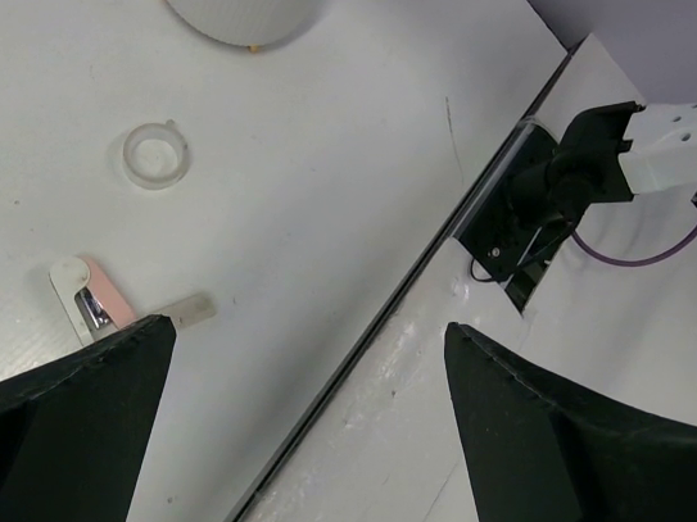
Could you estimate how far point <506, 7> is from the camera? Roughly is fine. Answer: 64 centimeters.
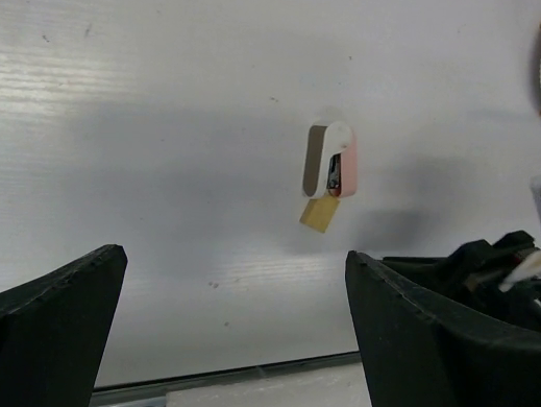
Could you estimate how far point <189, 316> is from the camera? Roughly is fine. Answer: 34 centimeters.
